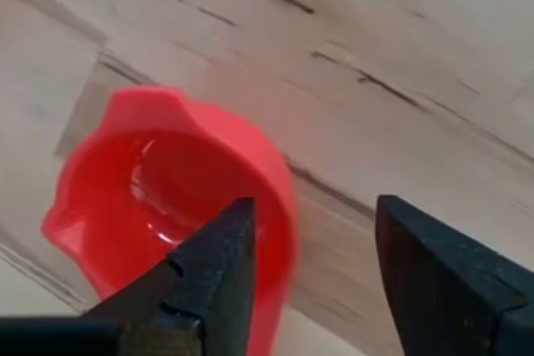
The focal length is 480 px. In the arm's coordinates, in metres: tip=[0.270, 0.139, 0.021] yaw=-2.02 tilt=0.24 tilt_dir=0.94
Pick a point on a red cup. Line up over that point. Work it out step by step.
Red cup: at (149, 184)
Where the gripper would land: (338, 164)
Offset right in the image ≈ -0.054 m
Offset up in the image ≈ -0.006 m
Image right, in the arm's axes = (cos(yaw), sin(yaw)) = (cos(-2.02), sin(-2.02)) = (-0.434, -0.901)
Image up, in the arm's axes = (-sin(yaw), cos(yaw)) = (0.901, -0.434)
Move = offset right × image right + offset up × image up = -0.054 × (-0.434, -0.901) + (-0.006) × (0.901, -0.434) = (0.018, 0.051) m
Target = tip + move = (0.270, 0.139) + (0.018, 0.051) = (0.288, 0.190) m
Length of the move = √(0.018² + 0.051²) = 0.054 m
Lined up before the move (within 0.02 m)? 0.054 ≥ 0.02, so no
